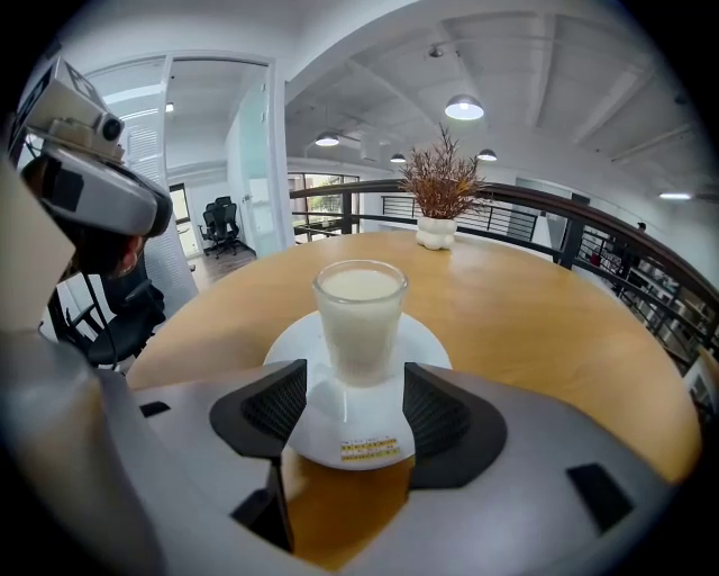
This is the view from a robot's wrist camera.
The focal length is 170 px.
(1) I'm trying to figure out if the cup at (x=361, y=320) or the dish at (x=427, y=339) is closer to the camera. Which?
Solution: The cup
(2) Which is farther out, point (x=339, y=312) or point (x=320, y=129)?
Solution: Point (x=320, y=129)
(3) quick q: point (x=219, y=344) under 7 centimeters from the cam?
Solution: No
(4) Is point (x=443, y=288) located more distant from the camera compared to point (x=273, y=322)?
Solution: Yes
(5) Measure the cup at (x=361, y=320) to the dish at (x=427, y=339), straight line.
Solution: 9.4 centimeters
